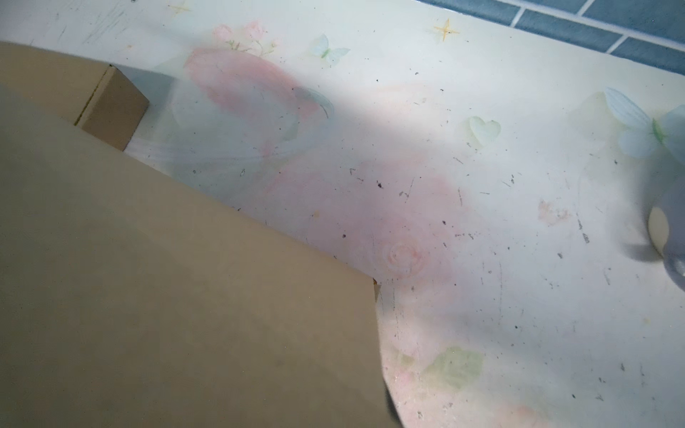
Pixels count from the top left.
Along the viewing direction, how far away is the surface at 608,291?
around 22 centimeters

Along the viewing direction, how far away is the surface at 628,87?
around 28 centimeters

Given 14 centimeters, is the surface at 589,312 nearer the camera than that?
no

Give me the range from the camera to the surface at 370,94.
around 27 centimeters

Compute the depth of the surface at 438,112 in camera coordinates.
around 27 centimeters

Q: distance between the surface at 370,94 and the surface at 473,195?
around 15 centimeters

